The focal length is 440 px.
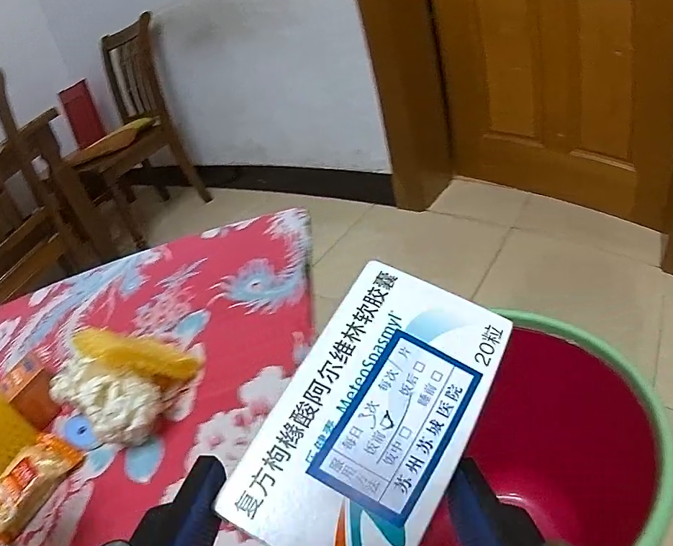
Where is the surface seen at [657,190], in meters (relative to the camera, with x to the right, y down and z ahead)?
(0.980, -0.305, 1.094)

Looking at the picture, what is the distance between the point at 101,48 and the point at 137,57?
1.194 feet

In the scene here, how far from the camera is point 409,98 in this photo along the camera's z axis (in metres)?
1.28

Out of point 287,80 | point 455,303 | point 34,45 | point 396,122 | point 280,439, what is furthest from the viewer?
point 34,45

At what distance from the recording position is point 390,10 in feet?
3.67

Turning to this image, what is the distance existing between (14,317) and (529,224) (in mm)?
1333

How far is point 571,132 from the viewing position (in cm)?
120.7

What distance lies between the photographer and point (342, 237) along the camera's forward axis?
145.0cm

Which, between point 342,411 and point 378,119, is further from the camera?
point 378,119

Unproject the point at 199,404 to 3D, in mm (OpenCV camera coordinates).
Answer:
(-97, 90, 290)

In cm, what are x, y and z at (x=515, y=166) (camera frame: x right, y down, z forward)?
(60.7, -38.5, 141.1)

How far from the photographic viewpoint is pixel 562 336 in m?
0.30

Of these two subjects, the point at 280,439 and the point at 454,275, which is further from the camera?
the point at 454,275

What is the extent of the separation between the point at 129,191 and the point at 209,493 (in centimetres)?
250.0

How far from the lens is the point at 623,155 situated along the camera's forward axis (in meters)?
1.13

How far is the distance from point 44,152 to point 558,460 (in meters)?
1.51

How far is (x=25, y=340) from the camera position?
42.5 cm

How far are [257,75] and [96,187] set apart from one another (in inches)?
29.61

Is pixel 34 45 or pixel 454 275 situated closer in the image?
pixel 454 275

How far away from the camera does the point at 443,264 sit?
1232mm

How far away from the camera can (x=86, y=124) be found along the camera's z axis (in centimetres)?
203.1

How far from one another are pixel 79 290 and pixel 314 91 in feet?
3.81

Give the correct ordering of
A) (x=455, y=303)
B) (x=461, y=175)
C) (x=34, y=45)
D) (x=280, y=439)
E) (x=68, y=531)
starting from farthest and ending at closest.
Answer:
(x=34, y=45), (x=461, y=175), (x=68, y=531), (x=455, y=303), (x=280, y=439)
